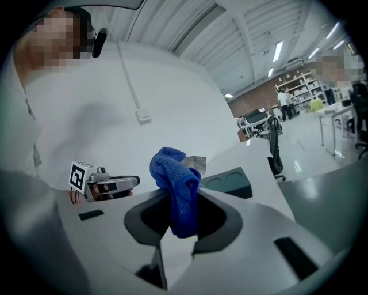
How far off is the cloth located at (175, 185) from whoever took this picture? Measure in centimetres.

8.1

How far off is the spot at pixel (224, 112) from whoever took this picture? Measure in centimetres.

151.5

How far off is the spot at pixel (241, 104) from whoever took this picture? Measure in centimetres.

441.2

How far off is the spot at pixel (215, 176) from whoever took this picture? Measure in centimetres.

43.0

